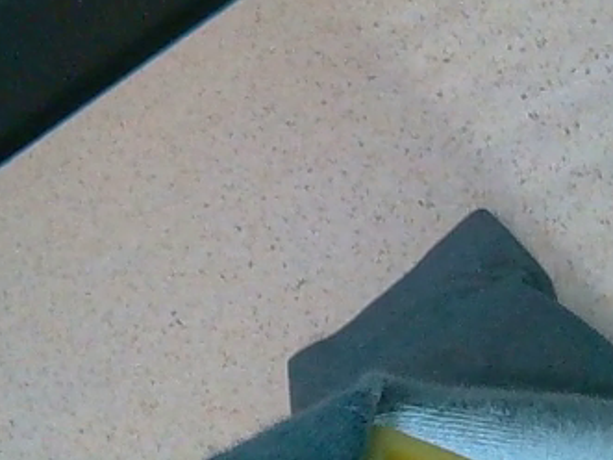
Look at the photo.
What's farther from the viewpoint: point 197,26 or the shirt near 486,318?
Point 197,26 sits farther back.
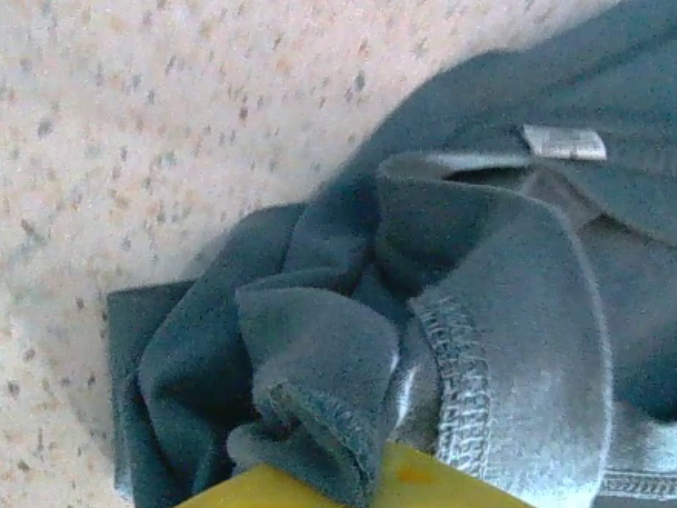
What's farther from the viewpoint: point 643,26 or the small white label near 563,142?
Point 643,26 sits farther back.
